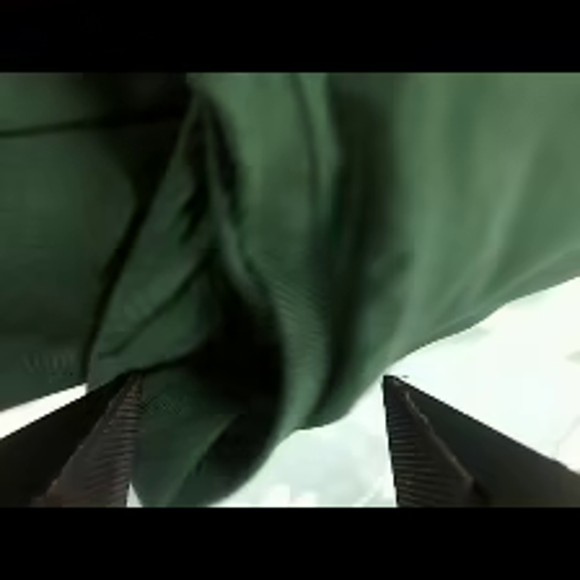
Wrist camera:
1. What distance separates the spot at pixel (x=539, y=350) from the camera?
~0.355 m
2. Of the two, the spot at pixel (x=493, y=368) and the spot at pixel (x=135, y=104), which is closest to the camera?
The spot at pixel (x=135, y=104)
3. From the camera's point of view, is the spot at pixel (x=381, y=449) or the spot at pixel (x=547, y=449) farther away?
The spot at pixel (x=547, y=449)
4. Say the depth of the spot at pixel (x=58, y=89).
~0.141 m
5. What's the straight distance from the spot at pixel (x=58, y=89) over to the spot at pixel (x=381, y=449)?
~0.201 m
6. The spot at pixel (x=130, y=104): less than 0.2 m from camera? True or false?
True
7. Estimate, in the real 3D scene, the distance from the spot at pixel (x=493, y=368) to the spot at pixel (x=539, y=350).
~0.049 m
